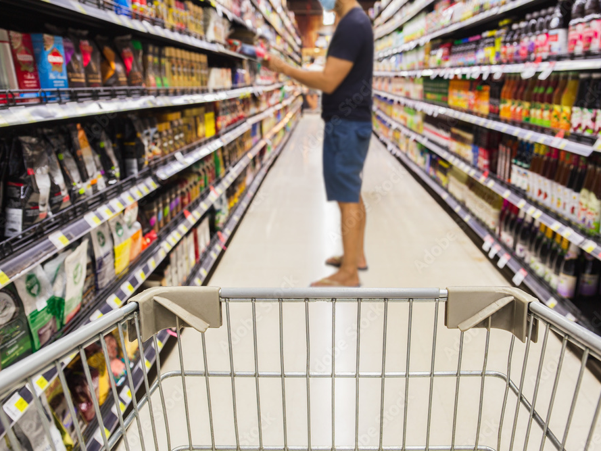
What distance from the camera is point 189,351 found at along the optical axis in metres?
2.18

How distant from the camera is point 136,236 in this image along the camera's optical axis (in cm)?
200

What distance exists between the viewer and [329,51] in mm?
2647

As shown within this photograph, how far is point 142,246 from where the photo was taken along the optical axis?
6.86 feet

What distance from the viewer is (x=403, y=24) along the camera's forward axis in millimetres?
7227

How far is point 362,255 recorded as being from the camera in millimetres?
3211

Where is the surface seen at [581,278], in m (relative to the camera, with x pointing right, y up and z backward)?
(1.49, -0.28, -2.40)

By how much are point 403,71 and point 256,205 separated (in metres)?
3.43

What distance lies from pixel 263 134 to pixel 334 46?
152 inches

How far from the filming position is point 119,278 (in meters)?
1.85

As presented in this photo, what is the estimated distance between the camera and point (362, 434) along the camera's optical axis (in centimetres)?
165

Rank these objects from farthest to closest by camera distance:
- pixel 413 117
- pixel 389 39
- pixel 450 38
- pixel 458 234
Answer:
pixel 389 39 → pixel 413 117 → pixel 450 38 → pixel 458 234

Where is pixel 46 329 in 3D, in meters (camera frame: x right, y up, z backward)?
(-0.78, -0.32, -1.36)

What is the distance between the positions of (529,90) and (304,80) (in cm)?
149

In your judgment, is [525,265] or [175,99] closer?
[175,99]

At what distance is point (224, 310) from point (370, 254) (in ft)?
4.87

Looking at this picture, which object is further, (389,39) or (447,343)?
(389,39)

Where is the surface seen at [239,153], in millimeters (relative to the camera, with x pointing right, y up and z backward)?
(-615, 730, -4480)

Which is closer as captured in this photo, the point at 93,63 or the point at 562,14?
the point at 93,63

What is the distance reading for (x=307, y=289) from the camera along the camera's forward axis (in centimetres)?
87

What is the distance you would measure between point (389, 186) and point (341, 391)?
398 centimetres

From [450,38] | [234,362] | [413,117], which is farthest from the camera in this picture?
[413,117]

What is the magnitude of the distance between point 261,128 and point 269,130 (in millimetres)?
722
